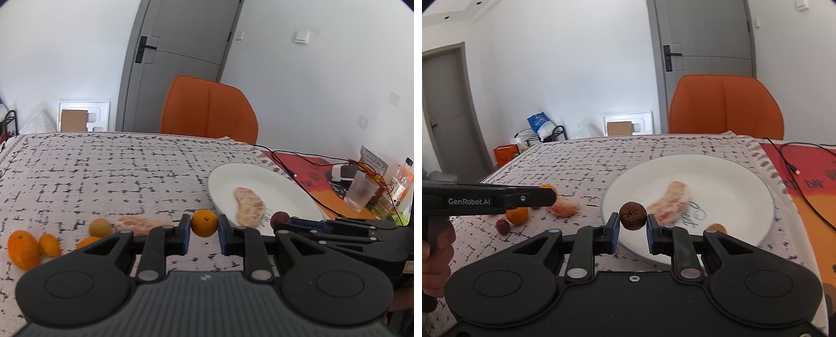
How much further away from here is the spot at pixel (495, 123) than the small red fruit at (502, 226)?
~1859 millimeters
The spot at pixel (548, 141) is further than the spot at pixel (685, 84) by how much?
~1172 millimeters
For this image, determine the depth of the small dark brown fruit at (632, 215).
~129 millimeters
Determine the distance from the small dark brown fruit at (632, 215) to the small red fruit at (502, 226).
~225 millimeters
